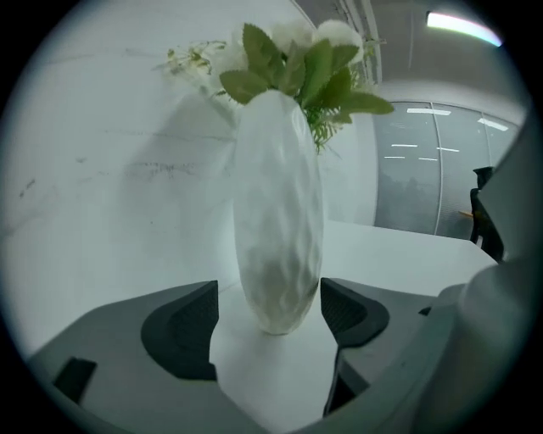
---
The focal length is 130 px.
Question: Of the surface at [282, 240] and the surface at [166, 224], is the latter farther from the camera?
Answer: Yes.

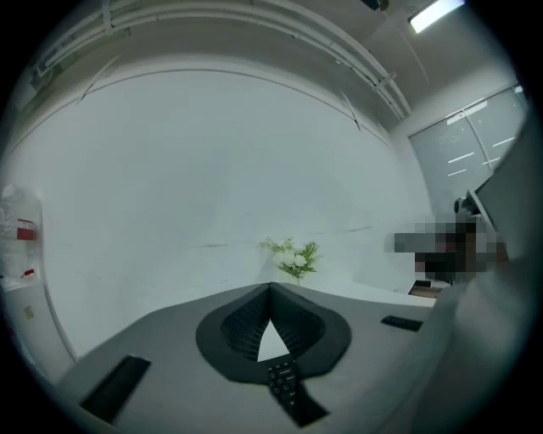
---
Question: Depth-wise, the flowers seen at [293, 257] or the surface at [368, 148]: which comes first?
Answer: The flowers seen at [293, 257].

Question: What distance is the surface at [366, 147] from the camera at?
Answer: 1.040 meters.

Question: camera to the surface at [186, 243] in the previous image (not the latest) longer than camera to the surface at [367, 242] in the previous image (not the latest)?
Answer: No.

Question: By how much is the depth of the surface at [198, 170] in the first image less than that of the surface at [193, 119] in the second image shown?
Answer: 0.333 meters.

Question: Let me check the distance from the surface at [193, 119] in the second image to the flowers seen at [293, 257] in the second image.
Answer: 0.754 meters.

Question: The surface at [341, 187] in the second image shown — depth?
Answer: 0.745 meters.

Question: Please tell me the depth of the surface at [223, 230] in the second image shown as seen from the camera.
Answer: 0.459 meters.

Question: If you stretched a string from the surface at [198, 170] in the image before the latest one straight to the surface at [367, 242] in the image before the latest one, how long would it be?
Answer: 0.455 meters.

